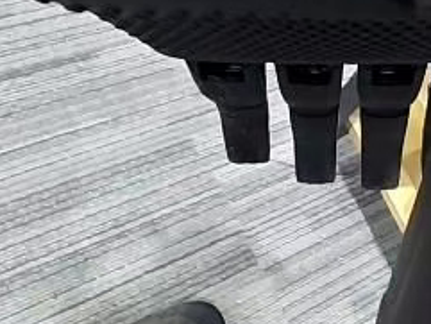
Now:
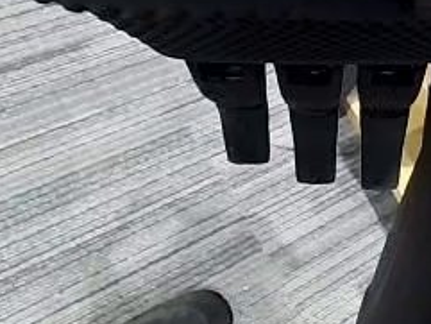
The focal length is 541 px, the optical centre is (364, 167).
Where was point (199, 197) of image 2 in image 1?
[198, 209]
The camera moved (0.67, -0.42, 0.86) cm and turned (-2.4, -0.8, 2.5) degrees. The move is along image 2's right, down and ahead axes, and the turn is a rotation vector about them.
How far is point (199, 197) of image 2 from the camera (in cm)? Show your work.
In image 1: (198, 209)
Lens distortion: small
Without the rotation = (198, 209) rotated by (2.4, 0.8, -2.5) degrees = (208, 193)
Shift in x = 208 - 199 = 9 px, too small to triangulate
Estimated depth ≈ 56.2 cm
